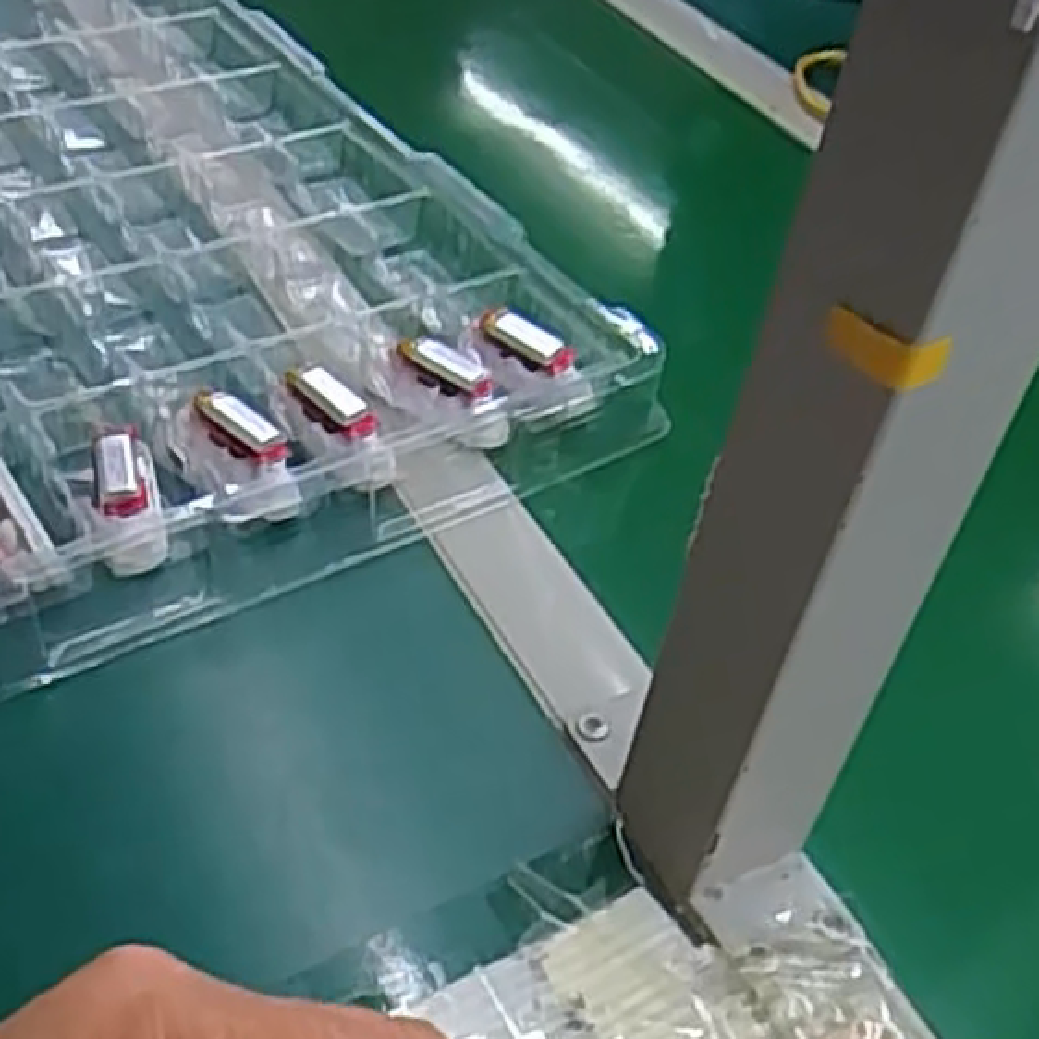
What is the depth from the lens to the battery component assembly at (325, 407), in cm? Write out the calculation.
Edges: (288, 371), (370, 434)
Actual span across the view ~ 3.8 cm
Span in the image = sqrt((370 - 288)**2 + (434 - 371)**2) = 103 px
Focal length ~ 1320 px
Depth = focal length * actual span / span in the image = 1320 * 3.8 / 103 = 48.7 cm
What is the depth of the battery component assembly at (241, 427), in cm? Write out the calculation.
Edges: (195, 396), (285, 460)
Actual span across the view ~ 3.9 cm
Span in the image = sqrt((285 - 195)**2 + (460 - 396)**2) = 110 px
Depth = focal length * actual span / span in the image = 1320 * 3.9 / 110 = 46.8 cm
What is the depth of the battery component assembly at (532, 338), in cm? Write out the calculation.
Edges: (480, 317), (572, 368)
Actual span across the view ~ 4.2 cm
Span in the image = sqrt((572 - 480)**2 + (368 - 317)**2) = 105 px
Depth = focal length * actual span / span in the image = 1320 * 4.2 / 105 = 52.8 cm
